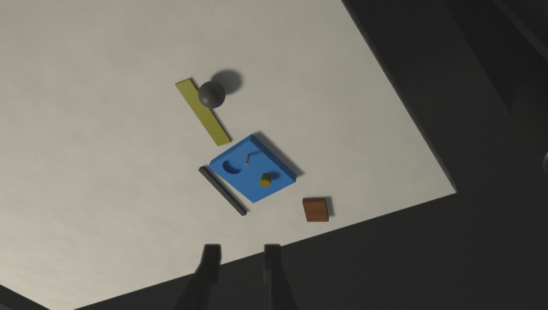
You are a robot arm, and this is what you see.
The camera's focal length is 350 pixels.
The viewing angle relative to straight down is 43°.
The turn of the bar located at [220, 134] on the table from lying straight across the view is 65°.
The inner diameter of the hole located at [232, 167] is 1.4 inches.
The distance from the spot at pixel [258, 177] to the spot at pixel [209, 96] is 7.4 inches.
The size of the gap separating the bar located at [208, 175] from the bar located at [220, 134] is 2.5 inches.
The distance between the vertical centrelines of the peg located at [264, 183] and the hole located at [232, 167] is 2.5 inches.
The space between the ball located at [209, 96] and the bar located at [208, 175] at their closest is 6.0 inches.
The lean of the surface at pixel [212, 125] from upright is 90°.
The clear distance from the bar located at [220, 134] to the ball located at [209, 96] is 0.5 inches.
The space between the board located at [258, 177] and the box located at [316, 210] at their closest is 2.1 inches.
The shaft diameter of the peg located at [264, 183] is 0.8 inches.
